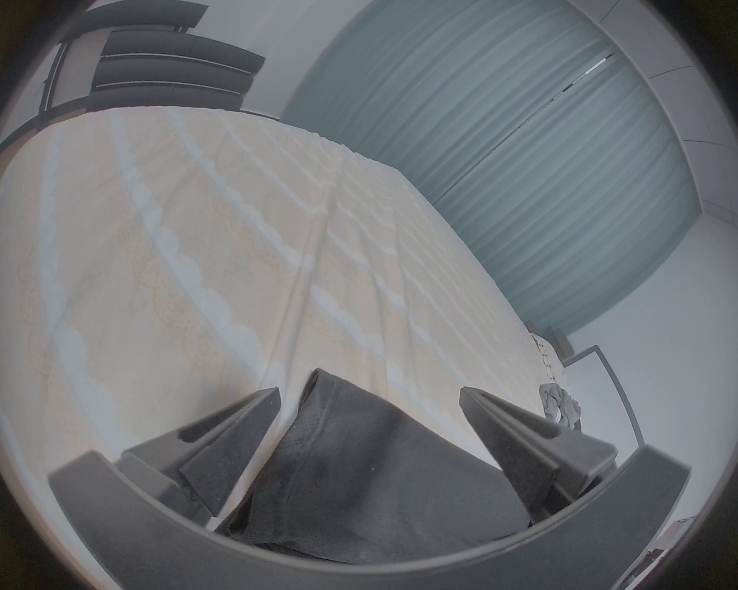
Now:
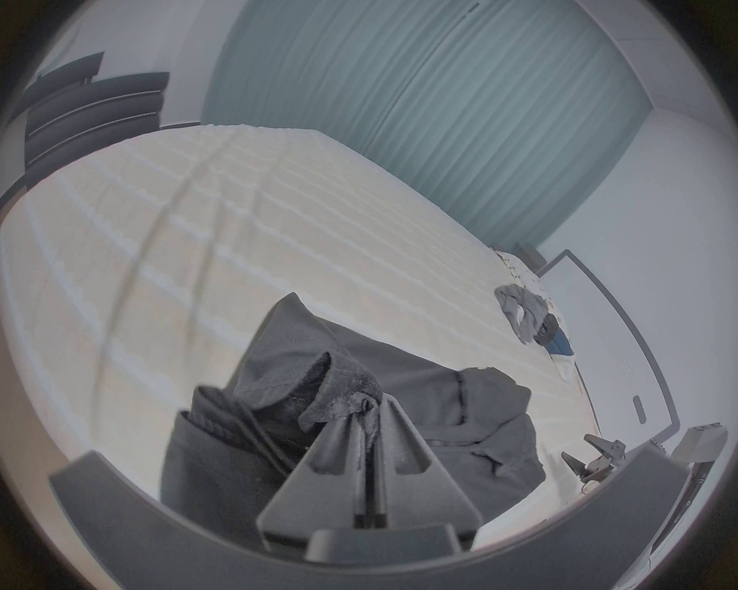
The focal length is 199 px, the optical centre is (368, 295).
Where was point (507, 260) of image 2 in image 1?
[541, 346]
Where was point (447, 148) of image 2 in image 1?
[512, 221]
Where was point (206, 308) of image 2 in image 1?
hidden
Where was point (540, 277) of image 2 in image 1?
[565, 367]
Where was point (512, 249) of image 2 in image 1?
[544, 331]
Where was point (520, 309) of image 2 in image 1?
[558, 412]
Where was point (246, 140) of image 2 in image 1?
[356, 170]
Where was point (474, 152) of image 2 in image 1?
[536, 232]
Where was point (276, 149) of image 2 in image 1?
[385, 192]
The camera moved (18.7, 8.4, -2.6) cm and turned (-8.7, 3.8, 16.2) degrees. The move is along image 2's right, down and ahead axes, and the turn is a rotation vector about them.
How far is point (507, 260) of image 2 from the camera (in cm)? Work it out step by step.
Match in image 1: (541, 346)
Lens distortion: too large to triangulate
Depth by eye: about 123.7 cm
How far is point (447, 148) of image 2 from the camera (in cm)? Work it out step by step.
Match in image 1: (512, 221)
Lens distortion: too large to triangulate
Depth by eye: about 116.8 cm
